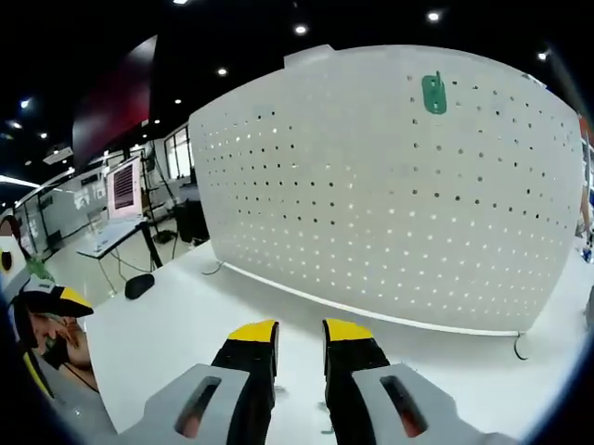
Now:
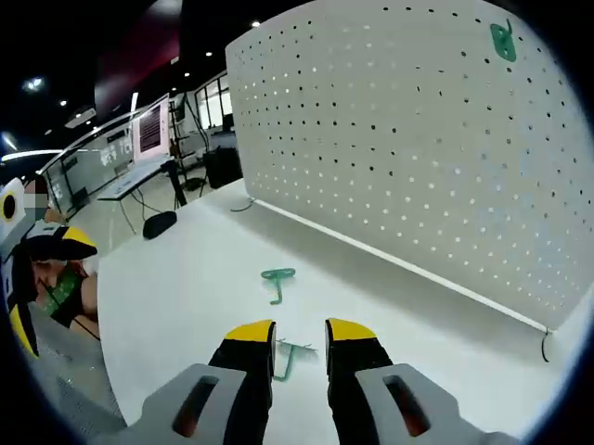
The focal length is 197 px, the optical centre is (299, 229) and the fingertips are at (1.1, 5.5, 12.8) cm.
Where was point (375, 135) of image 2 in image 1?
[333, 192]
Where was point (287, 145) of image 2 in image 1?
[252, 205]
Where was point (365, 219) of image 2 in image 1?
[331, 269]
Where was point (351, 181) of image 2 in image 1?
[314, 235]
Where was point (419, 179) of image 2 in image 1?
[376, 227]
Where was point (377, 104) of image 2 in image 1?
[332, 161]
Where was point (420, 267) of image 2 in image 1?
[388, 315]
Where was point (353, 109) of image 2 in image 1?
[311, 168]
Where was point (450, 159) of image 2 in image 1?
[404, 206]
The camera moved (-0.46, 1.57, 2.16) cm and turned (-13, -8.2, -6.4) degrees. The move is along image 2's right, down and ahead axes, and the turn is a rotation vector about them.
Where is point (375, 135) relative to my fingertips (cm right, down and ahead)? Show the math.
In image 1: (333, 192)
Lens distortion: too large to triangulate
Estimated depth ≈ 19.3 cm
Right of the camera ≈ 8.6 cm
Down from the camera ≈ -10.6 cm
From the fingertips = (right, down, depth) - fingertips = (8.6, -10.6, 19.3) - (1.1, 5.5, 12.8) = (7.5, -16.1, 6.5) cm
Would closing now pinch that exact spot? no
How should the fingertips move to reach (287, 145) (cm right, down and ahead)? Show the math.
In image 1: (252, 205)
Lens distortion: too large to triangulate
Estimated depth ≈ 29.2 cm
Right of the camera ≈ -2.0 cm
Down from the camera ≈ -13.4 cm
From the fingertips = (right, down, depth) - fingertips = (-2.0, -13.4, 29.2) - (1.1, 5.5, 12.8) = (-3.1, -18.9, 16.4) cm
Would closing now pinch that exact spot? no
